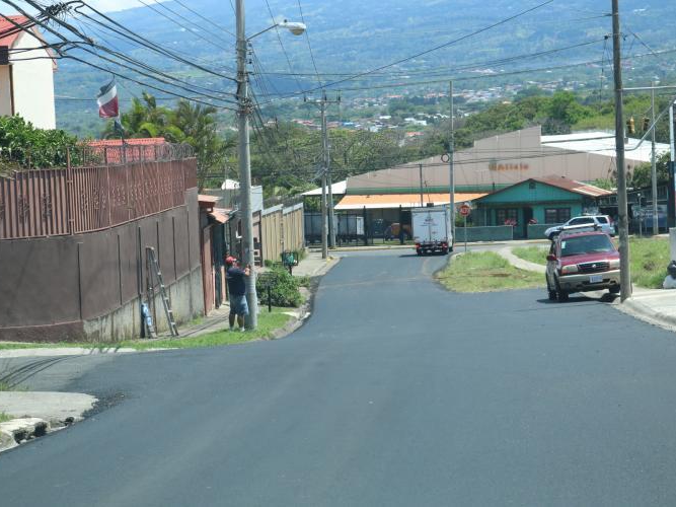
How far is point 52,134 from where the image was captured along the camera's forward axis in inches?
876

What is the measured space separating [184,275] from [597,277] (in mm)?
12108

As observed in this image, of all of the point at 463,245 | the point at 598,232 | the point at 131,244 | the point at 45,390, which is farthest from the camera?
the point at 463,245

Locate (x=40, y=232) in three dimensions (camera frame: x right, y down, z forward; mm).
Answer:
(-5845, -408, 20073)

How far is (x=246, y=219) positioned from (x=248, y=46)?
5779 millimetres

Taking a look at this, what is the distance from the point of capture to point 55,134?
73.1 feet

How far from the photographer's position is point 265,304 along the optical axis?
119 ft

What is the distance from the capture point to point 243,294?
25073 millimetres

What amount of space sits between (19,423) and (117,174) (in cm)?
1365

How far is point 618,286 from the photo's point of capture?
27.5 m

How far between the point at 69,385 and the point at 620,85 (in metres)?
16.9

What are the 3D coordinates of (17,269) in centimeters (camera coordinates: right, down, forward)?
(-617, 30, 1972)

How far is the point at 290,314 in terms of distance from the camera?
105 feet

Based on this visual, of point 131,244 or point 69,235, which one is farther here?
point 131,244

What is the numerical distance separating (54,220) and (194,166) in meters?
15.5

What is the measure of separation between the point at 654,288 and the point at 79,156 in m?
16.3

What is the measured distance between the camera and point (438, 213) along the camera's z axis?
208 ft

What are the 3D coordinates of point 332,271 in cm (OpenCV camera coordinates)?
(-28, 97, 5569)

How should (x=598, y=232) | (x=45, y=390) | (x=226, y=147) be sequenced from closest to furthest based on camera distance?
(x=45, y=390), (x=598, y=232), (x=226, y=147)

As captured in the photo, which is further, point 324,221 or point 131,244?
point 324,221

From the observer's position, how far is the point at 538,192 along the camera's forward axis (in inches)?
3068

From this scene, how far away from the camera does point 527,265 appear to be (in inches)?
1980

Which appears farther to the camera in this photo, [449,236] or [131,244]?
[449,236]
